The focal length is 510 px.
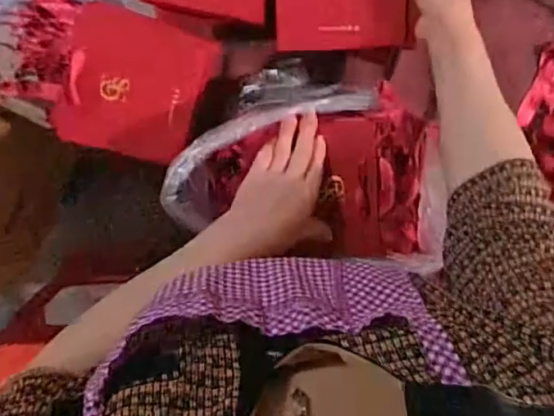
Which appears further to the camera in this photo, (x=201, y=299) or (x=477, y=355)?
(x=201, y=299)

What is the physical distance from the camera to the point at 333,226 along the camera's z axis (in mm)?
546

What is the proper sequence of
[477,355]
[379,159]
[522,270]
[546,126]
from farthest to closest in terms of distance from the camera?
1. [546,126]
2. [379,159]
3. [522,270]
4. [477,355]

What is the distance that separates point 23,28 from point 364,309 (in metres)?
0.558

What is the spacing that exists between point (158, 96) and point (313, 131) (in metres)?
0.186

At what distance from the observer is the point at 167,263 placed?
45.0 centimetres

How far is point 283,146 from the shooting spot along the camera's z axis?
0.535 meters

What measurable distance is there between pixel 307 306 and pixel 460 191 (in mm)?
215

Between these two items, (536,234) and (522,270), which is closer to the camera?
(522,270)

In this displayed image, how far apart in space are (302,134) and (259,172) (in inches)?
2.63

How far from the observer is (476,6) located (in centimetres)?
61.8

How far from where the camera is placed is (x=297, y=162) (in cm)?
52.4

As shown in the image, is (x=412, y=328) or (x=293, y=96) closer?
(x=412, y=328)

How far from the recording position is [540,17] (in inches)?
24.21

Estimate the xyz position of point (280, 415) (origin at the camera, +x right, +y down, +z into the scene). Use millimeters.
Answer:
(2, 108, 264)

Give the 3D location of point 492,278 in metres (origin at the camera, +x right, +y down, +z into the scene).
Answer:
(0.152, 0.050, 0.357)

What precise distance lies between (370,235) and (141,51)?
323mm

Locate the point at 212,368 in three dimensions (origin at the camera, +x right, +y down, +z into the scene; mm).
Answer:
(-38, 94, 298)

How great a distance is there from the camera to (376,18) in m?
0.560

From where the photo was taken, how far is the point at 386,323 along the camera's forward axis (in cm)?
30.6

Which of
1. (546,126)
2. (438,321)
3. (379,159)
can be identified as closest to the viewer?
(438,321)

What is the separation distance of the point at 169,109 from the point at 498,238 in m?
0.380

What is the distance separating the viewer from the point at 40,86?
60.5cm
